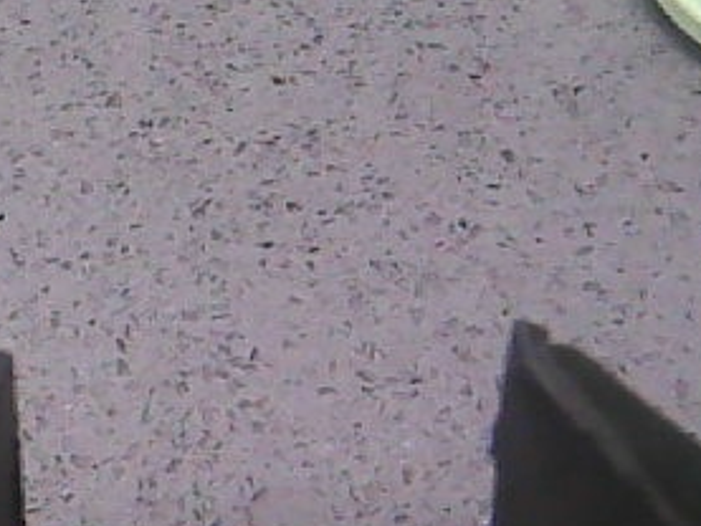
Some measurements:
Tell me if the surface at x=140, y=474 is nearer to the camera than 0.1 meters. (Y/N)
N.
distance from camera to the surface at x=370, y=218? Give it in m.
0.257 meters or so.
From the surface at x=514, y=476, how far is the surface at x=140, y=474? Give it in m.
The distance is about 0.121 meters.
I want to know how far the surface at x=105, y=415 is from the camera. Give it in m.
Roughly 0.230 meters from the viewpoint.
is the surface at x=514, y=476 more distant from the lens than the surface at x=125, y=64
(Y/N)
N.
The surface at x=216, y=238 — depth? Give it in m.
The camera is 0.251 meters from the surface at x=216, y=238.
